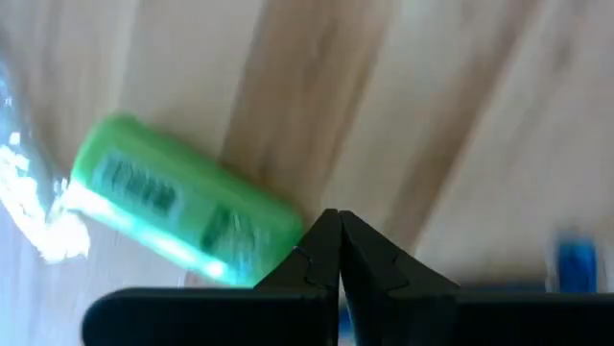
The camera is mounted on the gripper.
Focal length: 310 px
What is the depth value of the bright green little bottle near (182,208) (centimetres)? Roughly 10.2 cm.
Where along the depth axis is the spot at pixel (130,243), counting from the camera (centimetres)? Roughly 13.9 cm.
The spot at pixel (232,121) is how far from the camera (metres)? Roughly 0.122 m.
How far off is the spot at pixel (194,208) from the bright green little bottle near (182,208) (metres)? Roughly 0.004 m.
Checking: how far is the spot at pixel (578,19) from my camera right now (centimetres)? Roughly 10.4 cm.
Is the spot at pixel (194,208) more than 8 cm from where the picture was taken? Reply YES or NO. YES.
